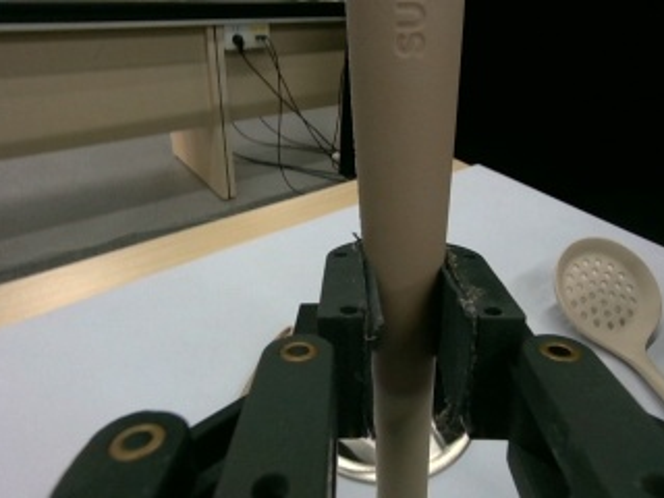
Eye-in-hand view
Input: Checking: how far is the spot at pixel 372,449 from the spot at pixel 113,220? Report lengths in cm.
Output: 172.4 cm
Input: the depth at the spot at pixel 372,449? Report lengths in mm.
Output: 279 mm
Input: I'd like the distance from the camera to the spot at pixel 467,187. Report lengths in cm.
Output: 62.0 cm
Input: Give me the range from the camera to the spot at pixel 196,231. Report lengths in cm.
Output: 55.0 cm
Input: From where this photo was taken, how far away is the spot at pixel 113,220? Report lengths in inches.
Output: 69.4 in
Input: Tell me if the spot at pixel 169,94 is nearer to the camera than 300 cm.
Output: yes
